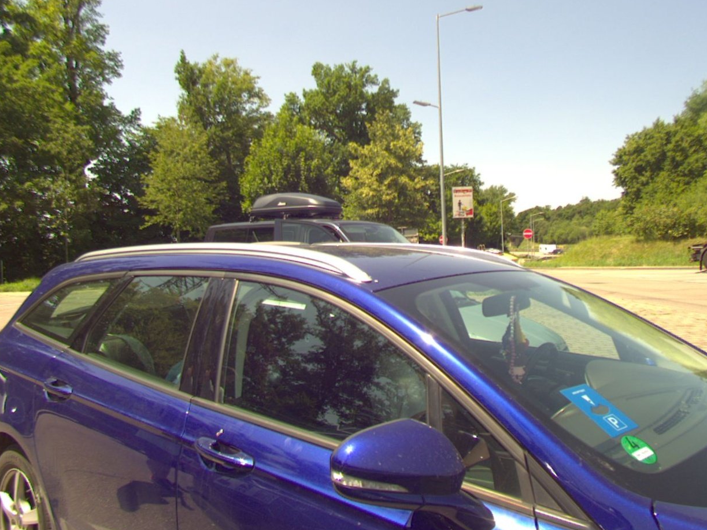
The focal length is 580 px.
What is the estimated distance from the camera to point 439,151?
26.7 m

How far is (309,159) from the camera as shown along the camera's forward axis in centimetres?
3552

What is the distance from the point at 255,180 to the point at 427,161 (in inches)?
546

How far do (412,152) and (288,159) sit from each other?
1266 cm

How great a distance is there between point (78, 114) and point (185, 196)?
12373 mm

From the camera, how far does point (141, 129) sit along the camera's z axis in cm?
4759

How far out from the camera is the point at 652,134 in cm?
4695

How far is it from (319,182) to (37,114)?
15.6m

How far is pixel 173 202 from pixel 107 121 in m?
9.27

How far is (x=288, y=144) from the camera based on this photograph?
114ft

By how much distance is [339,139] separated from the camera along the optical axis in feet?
231

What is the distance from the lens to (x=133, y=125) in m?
43.0

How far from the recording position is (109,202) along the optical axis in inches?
1591

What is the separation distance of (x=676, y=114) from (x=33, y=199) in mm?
48900

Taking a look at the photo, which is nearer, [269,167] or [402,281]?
[402,281]

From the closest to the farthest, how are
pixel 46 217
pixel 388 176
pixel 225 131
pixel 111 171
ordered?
1. pixel 388 176
2. pixel 46 217
3. pixel 111 171
4. pixel 225 131

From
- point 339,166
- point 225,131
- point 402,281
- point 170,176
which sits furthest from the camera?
point 339,166

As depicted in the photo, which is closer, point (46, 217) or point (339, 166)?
point (46, 217)

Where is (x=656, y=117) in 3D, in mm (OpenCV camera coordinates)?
(25226, -11896, 47413)

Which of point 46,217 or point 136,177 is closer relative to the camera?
point 46,217

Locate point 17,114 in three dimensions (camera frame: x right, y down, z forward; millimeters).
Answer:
(-15279, -6671, 26046)

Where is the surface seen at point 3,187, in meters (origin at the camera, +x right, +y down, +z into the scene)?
(-15.14, -3.28, 24.91)

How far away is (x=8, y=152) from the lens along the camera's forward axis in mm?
25368
